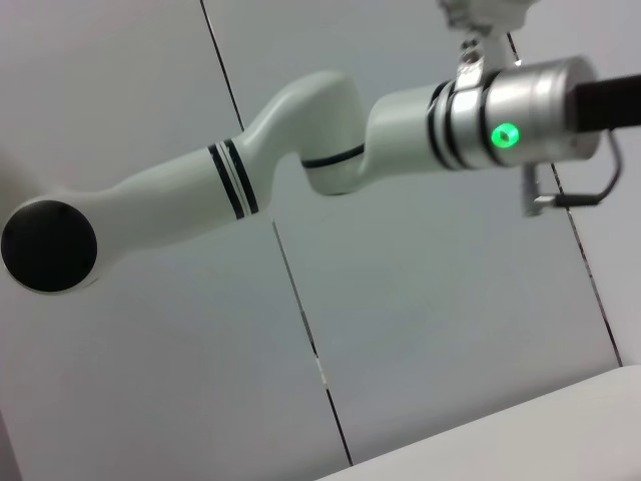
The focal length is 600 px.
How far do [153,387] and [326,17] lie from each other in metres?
0.534

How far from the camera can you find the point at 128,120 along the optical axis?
30.73 inches

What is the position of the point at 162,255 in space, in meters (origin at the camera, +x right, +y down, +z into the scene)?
(-0.211, 0.016, 0.783)

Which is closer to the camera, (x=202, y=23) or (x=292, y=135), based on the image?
(x=292, y=135)

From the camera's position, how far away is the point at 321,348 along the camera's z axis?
80.7 centimetres

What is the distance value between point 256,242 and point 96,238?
0.373m

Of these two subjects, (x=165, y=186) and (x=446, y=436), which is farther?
(x=446, y=436)

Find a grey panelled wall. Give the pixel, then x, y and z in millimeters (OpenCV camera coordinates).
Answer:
[421,332], at (128, 122, 823)

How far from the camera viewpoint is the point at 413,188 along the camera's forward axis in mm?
825

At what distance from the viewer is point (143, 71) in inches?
30.86

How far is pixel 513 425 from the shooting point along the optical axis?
2.518 ft

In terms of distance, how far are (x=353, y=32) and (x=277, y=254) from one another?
0.314 meters

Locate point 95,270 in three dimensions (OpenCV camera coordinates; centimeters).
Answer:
(-16.6, 2.0, 43.8)

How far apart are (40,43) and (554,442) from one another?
779 mm

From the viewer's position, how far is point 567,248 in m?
0.849

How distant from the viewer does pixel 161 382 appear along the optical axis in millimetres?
780

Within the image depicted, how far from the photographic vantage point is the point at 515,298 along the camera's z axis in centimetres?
83.9
